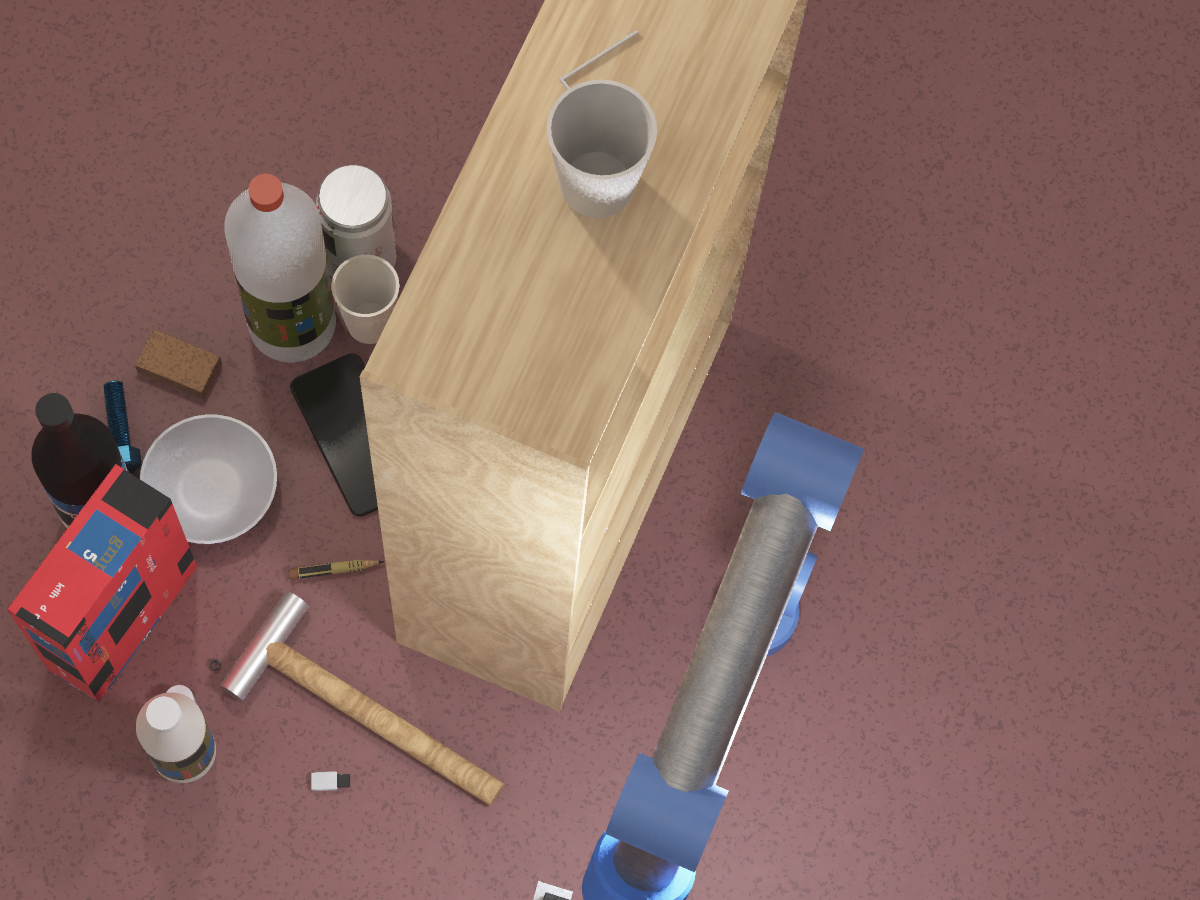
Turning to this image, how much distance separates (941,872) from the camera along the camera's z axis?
2.361m

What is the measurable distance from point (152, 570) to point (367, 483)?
0.252m

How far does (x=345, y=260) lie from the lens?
245.8 cm

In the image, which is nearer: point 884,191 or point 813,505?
point 813,505

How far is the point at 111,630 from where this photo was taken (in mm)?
2286

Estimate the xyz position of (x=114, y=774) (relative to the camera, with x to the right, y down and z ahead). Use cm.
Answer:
(-45.5, 30.4, 235.9)

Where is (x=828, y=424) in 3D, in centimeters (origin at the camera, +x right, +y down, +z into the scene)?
(22.7, -2.5, 250.3)

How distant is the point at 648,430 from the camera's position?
210.9cm

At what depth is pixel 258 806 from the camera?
235.5 centimetres

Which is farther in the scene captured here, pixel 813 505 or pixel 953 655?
pixel 953 655

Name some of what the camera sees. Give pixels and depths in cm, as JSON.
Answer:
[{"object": "hex key", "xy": [595, 59], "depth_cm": 181.9}, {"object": "hammer", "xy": [347, 699], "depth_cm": 236.6}]

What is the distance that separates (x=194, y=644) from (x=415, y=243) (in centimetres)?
46.6

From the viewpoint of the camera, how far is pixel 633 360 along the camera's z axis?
174.6 centimetres

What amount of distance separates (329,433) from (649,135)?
0.834 meters

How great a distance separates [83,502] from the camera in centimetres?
228.2

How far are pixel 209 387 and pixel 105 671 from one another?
31.3 cm

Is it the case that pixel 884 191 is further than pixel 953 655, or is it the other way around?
pixel 884 191

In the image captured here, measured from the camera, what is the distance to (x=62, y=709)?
2.378 metres
